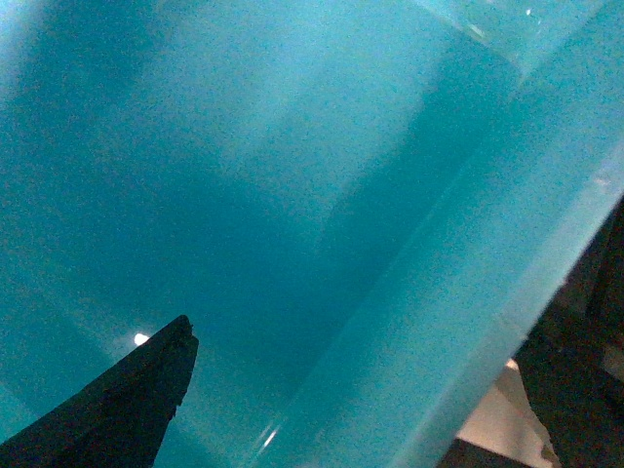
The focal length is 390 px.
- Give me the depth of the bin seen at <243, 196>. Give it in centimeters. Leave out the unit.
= 15.9
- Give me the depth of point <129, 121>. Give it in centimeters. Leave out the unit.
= 16.7
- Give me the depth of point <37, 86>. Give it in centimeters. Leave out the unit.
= 17.0
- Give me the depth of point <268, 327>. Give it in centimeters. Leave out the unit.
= 15.1
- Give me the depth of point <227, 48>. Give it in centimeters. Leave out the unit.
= 16.5
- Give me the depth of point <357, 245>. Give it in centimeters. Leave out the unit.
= 15.4
